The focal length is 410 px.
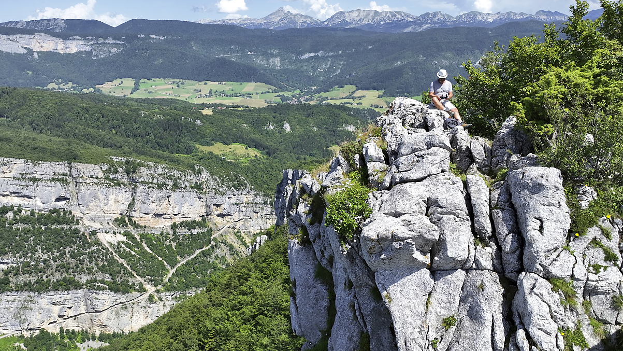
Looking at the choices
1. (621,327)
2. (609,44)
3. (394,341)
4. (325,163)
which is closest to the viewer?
(621,327)

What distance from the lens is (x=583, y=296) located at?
12.7 m

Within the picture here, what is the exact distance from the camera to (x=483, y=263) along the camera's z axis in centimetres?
1388

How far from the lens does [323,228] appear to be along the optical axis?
2097 cm

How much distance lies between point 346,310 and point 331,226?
11.9ft

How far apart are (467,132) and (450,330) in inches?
353

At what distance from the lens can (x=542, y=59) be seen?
1853 centimetres

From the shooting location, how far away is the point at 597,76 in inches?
666

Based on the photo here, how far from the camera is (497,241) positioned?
1414cm

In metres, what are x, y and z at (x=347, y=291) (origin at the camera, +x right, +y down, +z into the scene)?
(1.59, 5.07, 17.88)

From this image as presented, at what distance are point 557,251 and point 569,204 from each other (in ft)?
5.85

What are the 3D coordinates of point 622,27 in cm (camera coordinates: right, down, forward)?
(1500, -712, 1953)

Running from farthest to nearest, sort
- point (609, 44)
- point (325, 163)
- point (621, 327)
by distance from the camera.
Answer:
point (325, 163) > point (609, 44) > point (621, 327)

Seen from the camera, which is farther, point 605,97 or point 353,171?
point 353,171

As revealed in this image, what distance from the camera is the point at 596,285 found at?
498 inches

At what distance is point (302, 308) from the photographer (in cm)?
2255

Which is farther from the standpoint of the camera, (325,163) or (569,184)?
(325,163)

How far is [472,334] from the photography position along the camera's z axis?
1332cm

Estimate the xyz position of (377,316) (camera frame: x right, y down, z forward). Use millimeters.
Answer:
(2564, 5410, 15762)

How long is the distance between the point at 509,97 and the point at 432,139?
5054 mm

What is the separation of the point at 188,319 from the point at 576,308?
40649 mm

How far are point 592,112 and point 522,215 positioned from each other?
16.9 ft
